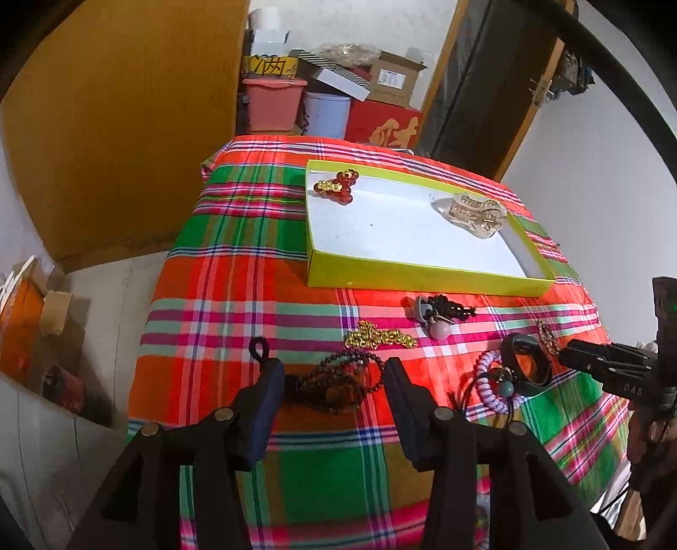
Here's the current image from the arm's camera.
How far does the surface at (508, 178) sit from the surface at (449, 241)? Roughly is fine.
202 cm
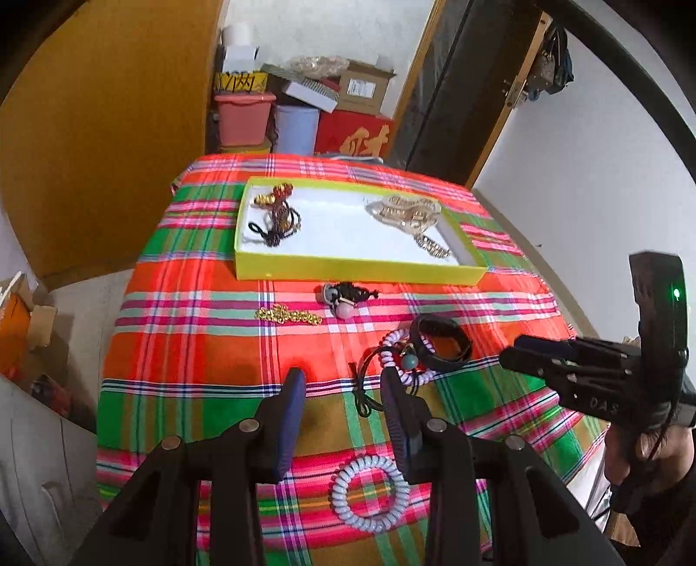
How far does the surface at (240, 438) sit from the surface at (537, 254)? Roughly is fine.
203 cm
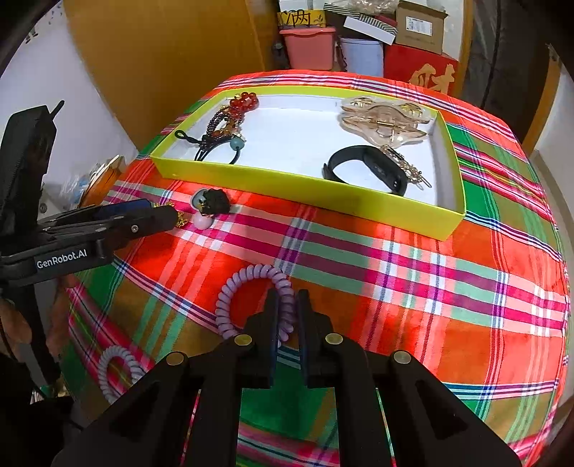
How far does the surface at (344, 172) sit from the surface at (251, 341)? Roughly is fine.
15 cm
